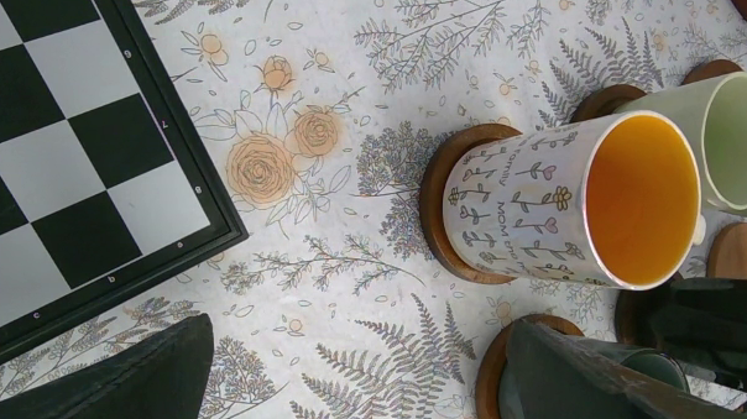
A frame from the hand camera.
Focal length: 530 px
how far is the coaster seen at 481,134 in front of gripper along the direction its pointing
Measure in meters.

0.215 m or so.

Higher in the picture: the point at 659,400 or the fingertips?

In the picture, the fingertips appear higher than the point at 659,400.

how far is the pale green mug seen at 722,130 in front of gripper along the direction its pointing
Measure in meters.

0.230 m or so.

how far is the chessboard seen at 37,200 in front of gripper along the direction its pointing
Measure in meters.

0.095 m or so.

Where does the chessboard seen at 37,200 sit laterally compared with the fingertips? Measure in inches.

5.8 in to the left or so.

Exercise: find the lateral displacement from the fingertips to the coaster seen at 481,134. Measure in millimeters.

Roughly 76 mm to the right for the coaster seen at 481,134.

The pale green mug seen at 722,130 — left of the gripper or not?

No

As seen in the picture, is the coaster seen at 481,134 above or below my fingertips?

In the picture, the coaster seen at 481,134 is above the fingertips.

